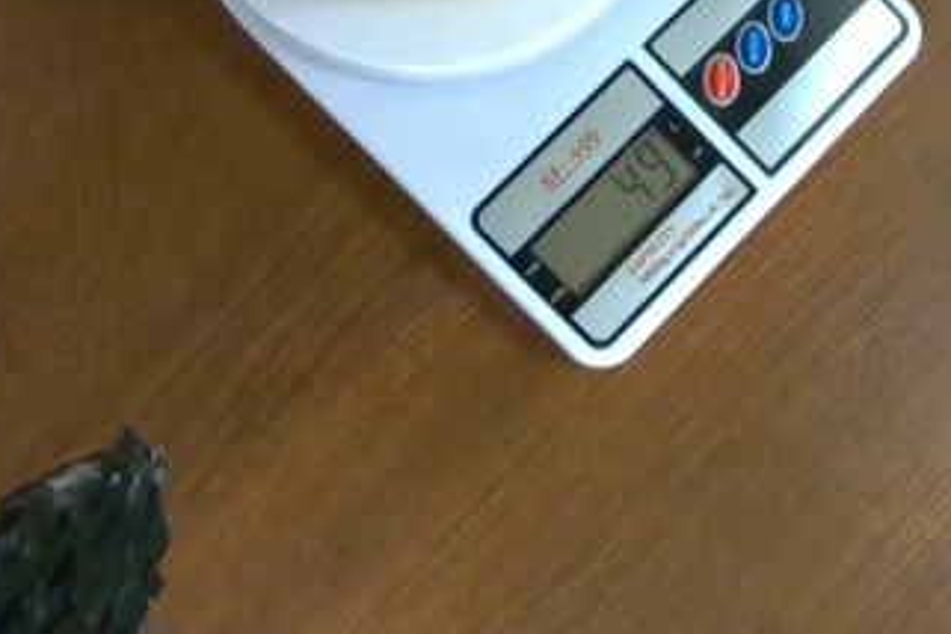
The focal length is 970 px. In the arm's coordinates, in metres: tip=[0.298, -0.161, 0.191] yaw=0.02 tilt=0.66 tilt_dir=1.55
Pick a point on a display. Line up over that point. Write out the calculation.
Display: pixel (644, 182)
Going straight down, the gripper lands at: (593, 416)
Error right in the image ~ 0.013 m
Error up in the image ~ 0.069 m
Image right, in the arm's axes = (cos(yaw), sin(yaw)) = (cos(0.02), sin(0.02)) = (1.000, 0.020)
Image up, in the arm's axes = (-sin(yaw), cos(yaw)) = (-0.020, 1.000)
Move = error right * image right + error up * image up = 0.013 * (1.000, 0.020) + 0.069 * (-0.020, 1.000) = (0.012, 0.069) m
Target = tip + move = (0.298, -0.161) + (0.012, 0.069) = (0.310, -0.092) m
Length of the move = sqrt(0.012**2 + 0.069**2) = 0.070 m
Lined up already (within 0.02 m)? 0.070 >= 0.02, so no
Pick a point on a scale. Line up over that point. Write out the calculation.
Scale: pixel (599, 108)
Going straight down, the gripper lands at: (593, 416)
Error right in the image ~ 0.000 m
Error up in the image ~ 0.090 m
Image right, in the arm's axes = (cos(yaw), sin(yaw)) = (cos(0.02), sin(0.02)) = (1.000, 0.020)
Image up, in the arm's axes = (-sin(yaw), cos(yaw)) = (-0.020, 1.000)
Move = error right * image right + error up * image up = 0.000 * (1.000, 0.020) + 0.090 * (-0.020, 1.000) = (-0.002, 0.090) m
Target = tip + move = (0.298, -0.161) + (-0.002, 0.090) = (0.296, -0.071) m
Length of the move = sqrt((-0.002)**2 + 0.090**2) = 0.090 m
Lined up already (within 0.02 m)? 0.090 >= 0.02, so no
